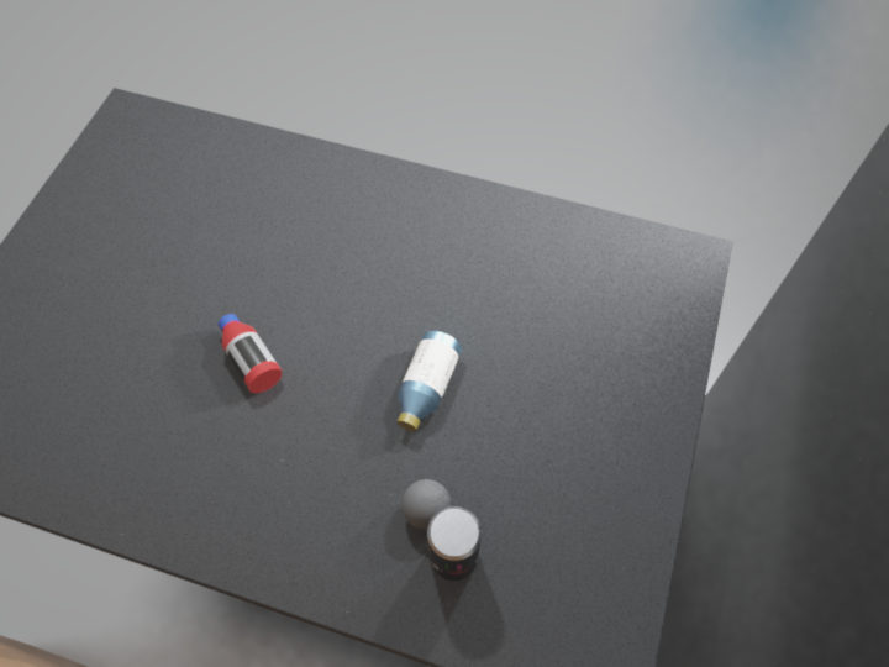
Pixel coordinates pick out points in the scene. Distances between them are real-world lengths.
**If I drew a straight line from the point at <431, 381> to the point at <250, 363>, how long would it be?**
27 centimetres.

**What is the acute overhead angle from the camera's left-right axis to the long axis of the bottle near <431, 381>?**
69 deg.

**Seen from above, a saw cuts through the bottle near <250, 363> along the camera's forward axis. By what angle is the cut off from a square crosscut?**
55 deg.

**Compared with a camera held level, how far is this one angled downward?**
61 deg.

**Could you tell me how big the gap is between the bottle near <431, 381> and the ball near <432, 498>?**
8 centimetres.

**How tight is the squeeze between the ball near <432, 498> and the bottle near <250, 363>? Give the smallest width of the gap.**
26 centimetres.

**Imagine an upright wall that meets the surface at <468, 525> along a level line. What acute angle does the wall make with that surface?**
89 deg.

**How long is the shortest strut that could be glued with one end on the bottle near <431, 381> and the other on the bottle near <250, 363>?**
18 centimetres.

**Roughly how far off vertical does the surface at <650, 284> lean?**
90 deg.

